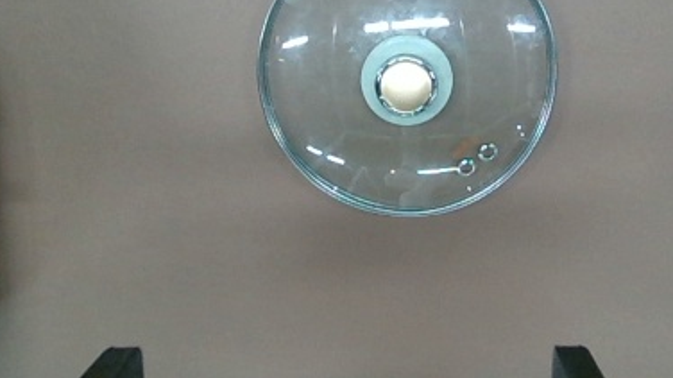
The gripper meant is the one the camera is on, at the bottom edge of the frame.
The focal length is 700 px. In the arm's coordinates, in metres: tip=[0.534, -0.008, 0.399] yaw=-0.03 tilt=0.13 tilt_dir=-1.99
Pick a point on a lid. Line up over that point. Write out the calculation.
Lid: at (407, 65)
Where the gripper would land: (403, 85)
Error right in the image ~ 0.003 m
Error up in the image ~ 0.014 m
Image right, in the arm's axes = (cos(yaw), sin(yaw)) = (cos(-0.03), sin(-0.03)) = (1.000, -0.030)
Image up, in the arm's axes = (-sin(yaw), cos(yaw)) = (0.030, 1.000)
Move = error right * image right + error up * image up = 0.003 * (1.000, -0.030) + 0.014 * (0.030, 1.000) = (0.003, 0.014) m
Goal = tip + move = (0.534, -0.008) + (0.003, 0.014) = (0.537, 0.006) m
Distance to move = sqrt(0.003**2 + 0.014**2) = 0.014 m
Lined up already (within 0.02 m)? 0.014 < 0.02, so yes
